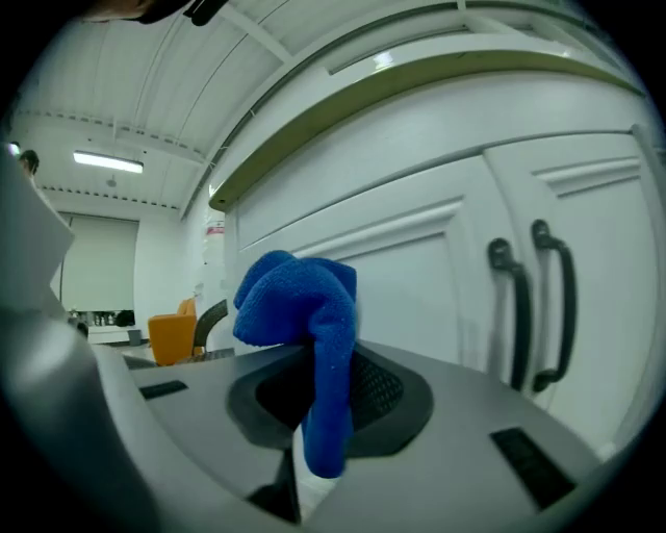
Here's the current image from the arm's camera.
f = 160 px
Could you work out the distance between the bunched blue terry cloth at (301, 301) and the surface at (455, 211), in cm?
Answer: 11.7 cm
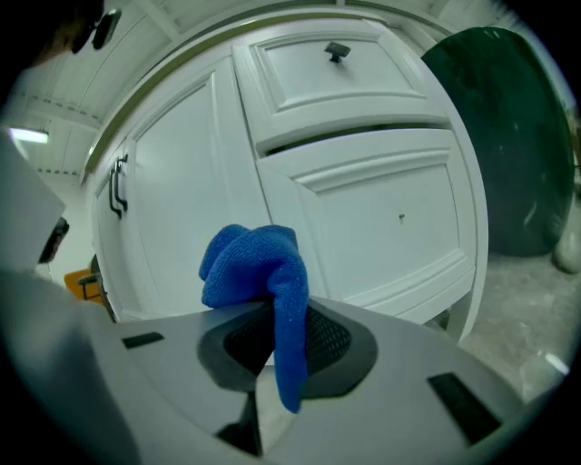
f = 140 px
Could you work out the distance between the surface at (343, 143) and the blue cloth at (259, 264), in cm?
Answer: 14.0 cm
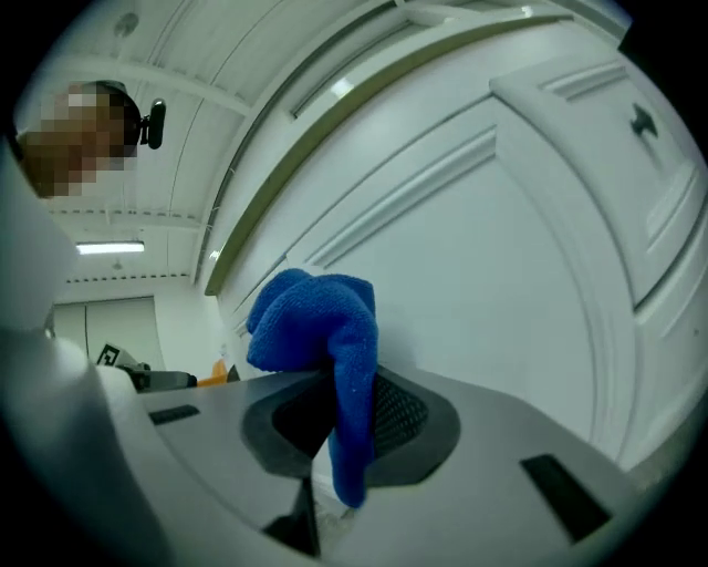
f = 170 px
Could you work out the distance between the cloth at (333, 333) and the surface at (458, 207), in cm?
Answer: 12.6 cm
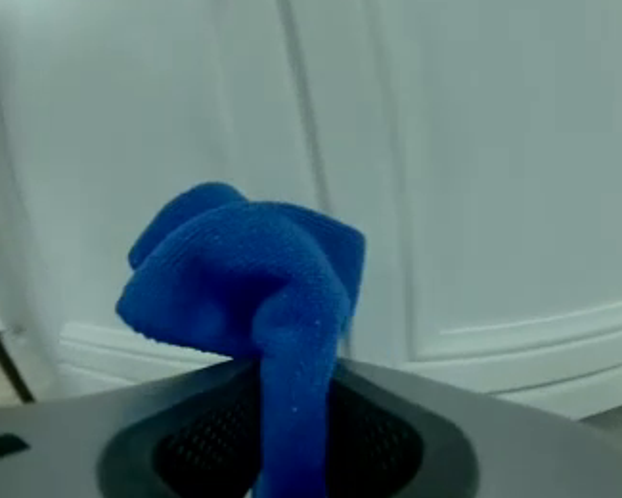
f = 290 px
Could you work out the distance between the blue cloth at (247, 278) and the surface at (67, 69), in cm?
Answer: 18.4 cm
